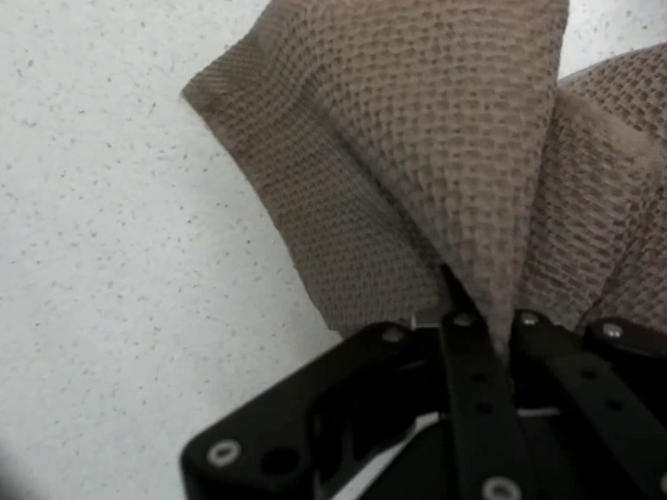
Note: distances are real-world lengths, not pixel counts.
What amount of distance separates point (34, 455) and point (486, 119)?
37.8cm

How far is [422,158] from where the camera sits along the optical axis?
140 millimetres

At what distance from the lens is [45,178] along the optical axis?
0.298 meters

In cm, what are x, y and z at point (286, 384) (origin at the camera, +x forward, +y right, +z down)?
(10.5, -0.9, 2.8)

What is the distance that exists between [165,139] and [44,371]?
0.179 meters

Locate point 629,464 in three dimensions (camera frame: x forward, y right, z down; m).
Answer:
(0.071, 0.043, 0.031)

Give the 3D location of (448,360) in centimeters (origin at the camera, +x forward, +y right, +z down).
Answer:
(10.3, 2.4, 2.3)

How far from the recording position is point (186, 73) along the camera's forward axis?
26.2cm

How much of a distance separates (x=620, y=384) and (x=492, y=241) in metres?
0.049

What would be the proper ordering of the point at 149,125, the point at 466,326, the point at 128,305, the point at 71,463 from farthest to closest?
the point at 71,463
the point at 128,305
the point at 149,125
the point at 466,326

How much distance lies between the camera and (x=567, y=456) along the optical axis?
0.276 feet

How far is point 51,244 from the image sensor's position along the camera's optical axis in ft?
1.017

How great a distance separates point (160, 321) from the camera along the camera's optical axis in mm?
309

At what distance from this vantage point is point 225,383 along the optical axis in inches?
12.28

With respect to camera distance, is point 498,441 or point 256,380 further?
point 256,380

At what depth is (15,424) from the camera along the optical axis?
14.20 inches

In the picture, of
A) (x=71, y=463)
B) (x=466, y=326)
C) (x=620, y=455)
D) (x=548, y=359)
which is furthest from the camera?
(x=71, y=463)

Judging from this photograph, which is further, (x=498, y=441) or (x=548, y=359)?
(x=548, y=359)

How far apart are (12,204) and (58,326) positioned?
77 millimetres

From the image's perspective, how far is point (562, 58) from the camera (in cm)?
22.1

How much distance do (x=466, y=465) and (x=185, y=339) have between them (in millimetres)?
259

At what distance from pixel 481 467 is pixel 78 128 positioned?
0.920 ft
